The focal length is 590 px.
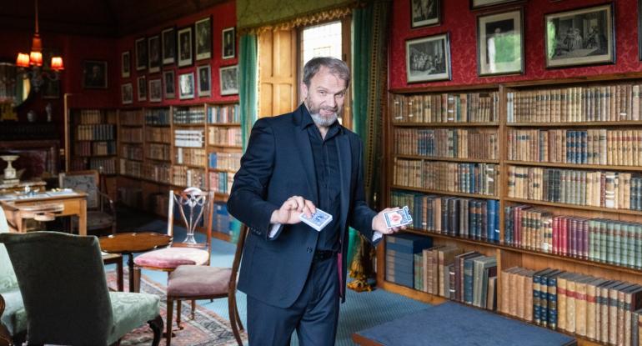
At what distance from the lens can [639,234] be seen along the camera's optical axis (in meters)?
4.05

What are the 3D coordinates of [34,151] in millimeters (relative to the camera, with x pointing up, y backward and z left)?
(388, -10602, 5131)

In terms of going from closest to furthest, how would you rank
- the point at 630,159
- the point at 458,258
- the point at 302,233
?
1. the point at 302,233
2. the point at 630,159
3. the point at 458,258

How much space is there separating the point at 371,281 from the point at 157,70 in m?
6.15

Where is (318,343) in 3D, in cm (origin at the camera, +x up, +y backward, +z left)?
(-67, -232, 1)

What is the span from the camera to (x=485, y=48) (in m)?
4.99

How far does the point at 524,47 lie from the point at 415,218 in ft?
5.95

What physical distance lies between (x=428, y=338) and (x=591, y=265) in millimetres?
2245

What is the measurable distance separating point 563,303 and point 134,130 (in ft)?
29.1

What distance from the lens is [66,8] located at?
443 inches

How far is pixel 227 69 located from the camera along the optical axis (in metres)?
8.38

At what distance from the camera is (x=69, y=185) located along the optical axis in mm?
7812

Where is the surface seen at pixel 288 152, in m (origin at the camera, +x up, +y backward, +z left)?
(0.08, -2.26, 0.12)

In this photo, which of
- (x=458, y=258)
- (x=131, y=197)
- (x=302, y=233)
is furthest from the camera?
(x=131, y=197)

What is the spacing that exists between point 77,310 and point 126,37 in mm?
9347

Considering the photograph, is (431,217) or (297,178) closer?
(297,178)

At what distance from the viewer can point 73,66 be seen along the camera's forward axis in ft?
37.4

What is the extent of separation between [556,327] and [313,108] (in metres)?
3.09

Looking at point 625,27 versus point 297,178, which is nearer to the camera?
point 297,178

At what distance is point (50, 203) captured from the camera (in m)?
6.26

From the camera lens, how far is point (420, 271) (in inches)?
213

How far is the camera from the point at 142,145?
35.7ft

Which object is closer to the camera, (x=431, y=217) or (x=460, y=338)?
(x=460, y=338)
